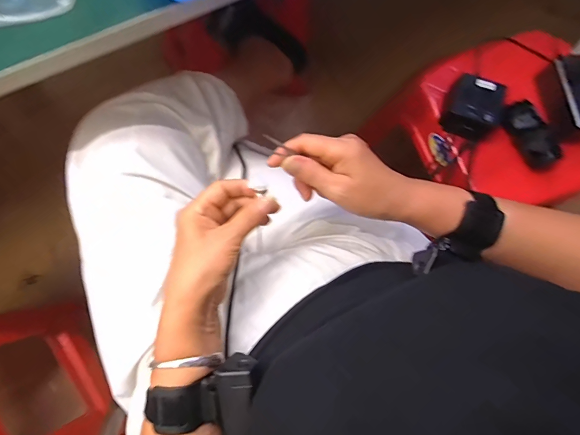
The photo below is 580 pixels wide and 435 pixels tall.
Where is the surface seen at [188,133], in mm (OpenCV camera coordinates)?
(-129, -106, 427)

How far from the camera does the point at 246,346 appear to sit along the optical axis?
348 millimetres

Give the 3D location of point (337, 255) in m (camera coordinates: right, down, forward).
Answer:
(0.052, 0.043, 0.398)

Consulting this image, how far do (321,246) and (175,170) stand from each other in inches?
7.54

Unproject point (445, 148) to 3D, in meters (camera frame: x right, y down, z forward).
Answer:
(0.253, -0.113, 0.599)

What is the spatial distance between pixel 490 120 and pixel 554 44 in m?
0.211

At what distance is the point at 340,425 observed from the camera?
0.736 ft

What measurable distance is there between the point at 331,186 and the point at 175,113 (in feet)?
0.726

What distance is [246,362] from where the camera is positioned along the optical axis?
28.2cm

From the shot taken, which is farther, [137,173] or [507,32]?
[507,32]

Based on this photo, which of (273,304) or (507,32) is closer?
(273,304)

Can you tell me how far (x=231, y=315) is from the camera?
368 millimetres

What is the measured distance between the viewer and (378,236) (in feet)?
1.430

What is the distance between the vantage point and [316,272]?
1.248 ft

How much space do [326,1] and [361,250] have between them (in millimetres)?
973

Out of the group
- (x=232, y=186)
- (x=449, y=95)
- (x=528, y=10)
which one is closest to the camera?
(x=232, y=186)

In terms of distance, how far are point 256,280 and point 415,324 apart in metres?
0.181

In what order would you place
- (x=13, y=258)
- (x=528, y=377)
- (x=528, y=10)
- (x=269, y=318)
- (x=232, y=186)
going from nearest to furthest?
(x=528, y=377), (x=232, y=186), (x=269, y=318), (x=13, y=258), (x=528, y=10)

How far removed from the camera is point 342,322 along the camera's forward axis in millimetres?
276

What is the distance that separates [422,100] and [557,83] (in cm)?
18.3

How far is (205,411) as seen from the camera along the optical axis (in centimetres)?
27.5

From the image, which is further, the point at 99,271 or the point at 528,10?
the point at 528,10

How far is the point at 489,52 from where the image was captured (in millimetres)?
618
